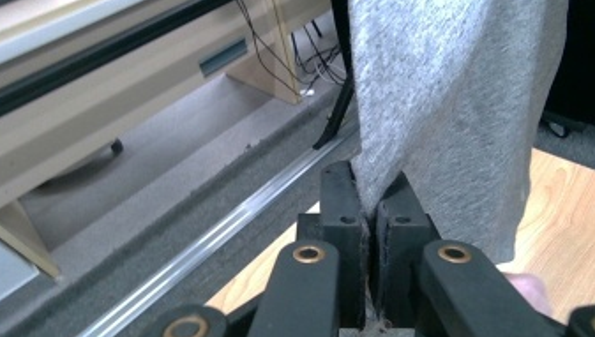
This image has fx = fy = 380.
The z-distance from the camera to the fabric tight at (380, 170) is 9.3 cm.
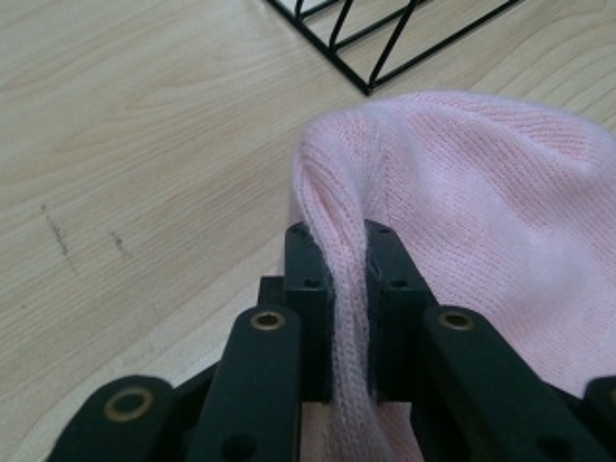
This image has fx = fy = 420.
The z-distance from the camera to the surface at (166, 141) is 20.2 cm.
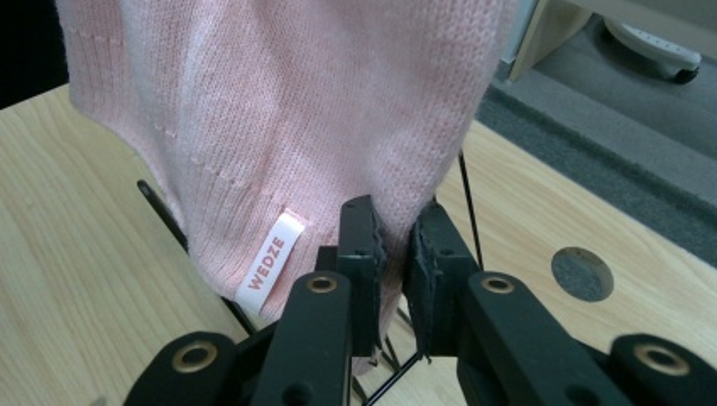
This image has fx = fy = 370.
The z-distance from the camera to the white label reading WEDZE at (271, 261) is 14.8 cm.
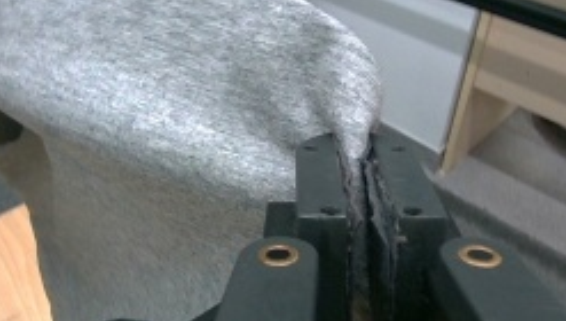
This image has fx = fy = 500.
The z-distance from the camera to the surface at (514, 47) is 124.6 cm.
